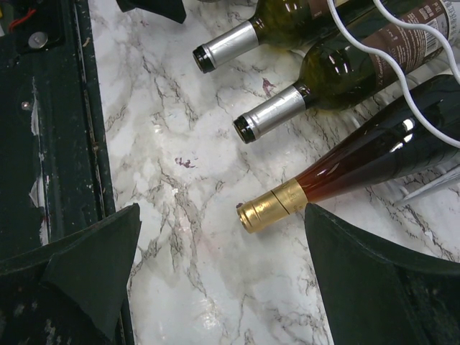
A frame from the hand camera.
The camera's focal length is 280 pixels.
From the fingertips, the distance to the gold cap @ (286,199) comes to 11.8 cm.
For alignment with the olive-green wine bottle @ (286,24), the direction of travel is right.
Moving straight along its axis, the tool tip reaches the level of the olive-green wine bottle @ (286,24) after 22.4 cm.
